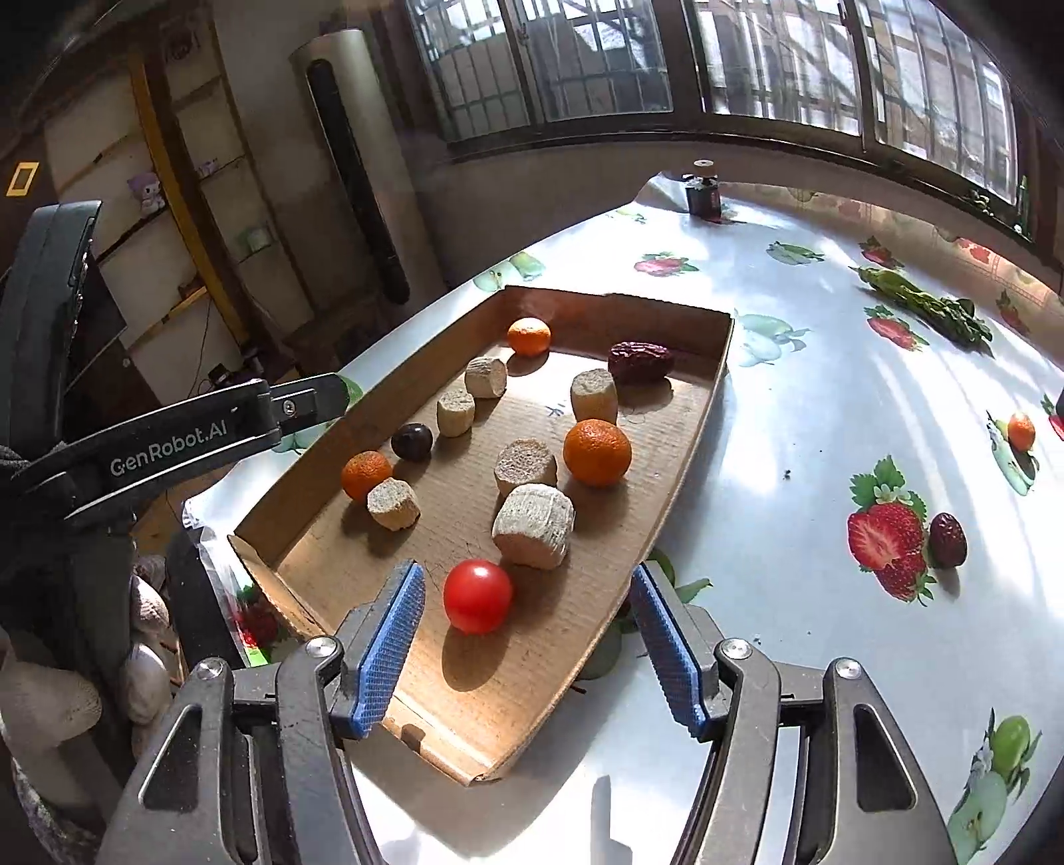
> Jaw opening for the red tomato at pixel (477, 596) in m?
0.029
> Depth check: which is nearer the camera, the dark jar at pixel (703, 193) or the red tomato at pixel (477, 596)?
red tomato
